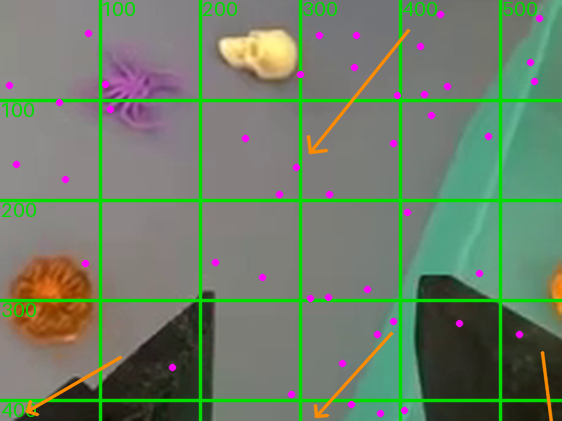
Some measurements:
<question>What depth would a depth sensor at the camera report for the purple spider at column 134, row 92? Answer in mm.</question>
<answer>251</answer>
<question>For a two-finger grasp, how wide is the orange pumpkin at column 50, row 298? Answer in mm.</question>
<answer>22</answer>
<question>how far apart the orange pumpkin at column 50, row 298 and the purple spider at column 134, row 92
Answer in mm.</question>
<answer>70</answer>
